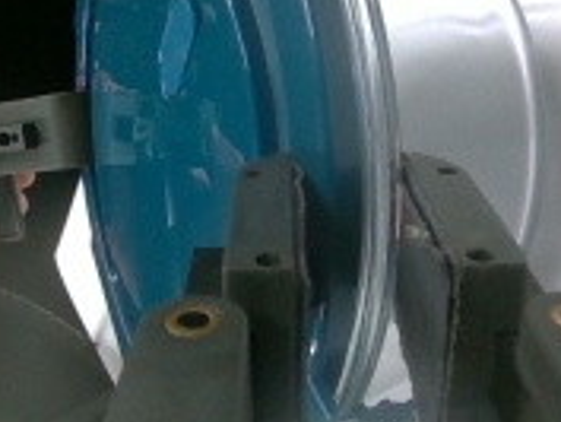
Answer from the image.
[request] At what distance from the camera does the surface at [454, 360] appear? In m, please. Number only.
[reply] 0.076
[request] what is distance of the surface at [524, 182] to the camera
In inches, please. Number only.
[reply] 6.3
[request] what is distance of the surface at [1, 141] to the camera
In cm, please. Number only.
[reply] 21.8
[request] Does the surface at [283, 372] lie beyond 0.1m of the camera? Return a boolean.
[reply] false
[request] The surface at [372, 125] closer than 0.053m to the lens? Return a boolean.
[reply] false
